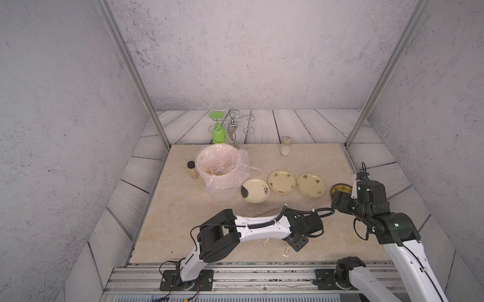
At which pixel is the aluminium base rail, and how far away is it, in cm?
(242, 278), 75.9 cm
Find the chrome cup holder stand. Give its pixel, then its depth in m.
(233, 121), 0.925 m
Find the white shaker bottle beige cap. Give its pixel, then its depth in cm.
(285, 150), 117.0 cm
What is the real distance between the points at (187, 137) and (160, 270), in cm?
75.8
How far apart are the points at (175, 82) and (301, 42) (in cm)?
62.1
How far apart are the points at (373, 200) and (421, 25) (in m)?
0.758
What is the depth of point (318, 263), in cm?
81.2
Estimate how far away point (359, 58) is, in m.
0.876
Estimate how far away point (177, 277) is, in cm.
63.9
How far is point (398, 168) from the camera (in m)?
0.863
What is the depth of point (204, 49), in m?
0.847
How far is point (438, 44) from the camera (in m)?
0.674
